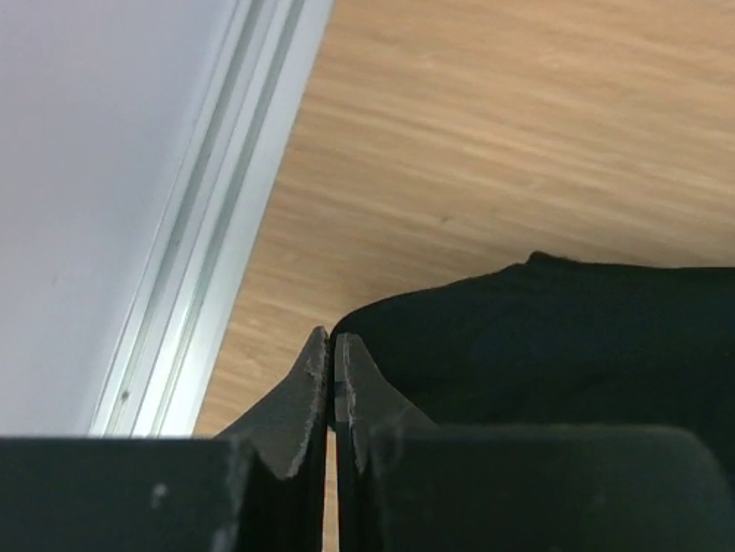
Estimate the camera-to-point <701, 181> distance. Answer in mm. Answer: ~350 millimetres
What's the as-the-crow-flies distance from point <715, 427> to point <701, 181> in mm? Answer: ~144 millimetres
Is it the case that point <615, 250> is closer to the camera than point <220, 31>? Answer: Yes
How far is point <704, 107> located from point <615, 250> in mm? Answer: ~105 millimetres
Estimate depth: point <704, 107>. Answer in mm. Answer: ~355 millimetres
